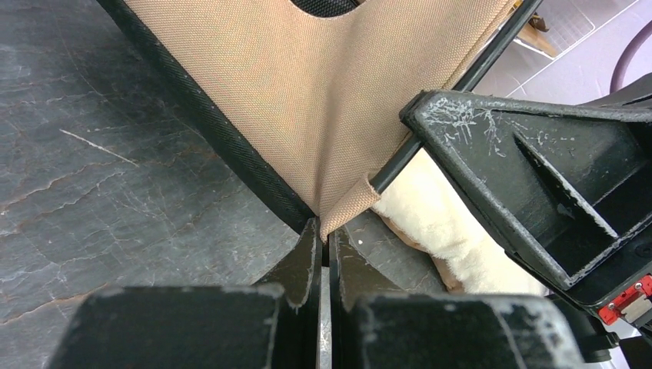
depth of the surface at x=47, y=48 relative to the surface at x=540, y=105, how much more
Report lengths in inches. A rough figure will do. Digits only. 9
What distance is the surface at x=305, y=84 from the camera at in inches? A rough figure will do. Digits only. 6
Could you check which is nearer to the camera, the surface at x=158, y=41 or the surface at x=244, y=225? surface at x=158, y=41
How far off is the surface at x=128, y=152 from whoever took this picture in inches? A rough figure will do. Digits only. 13
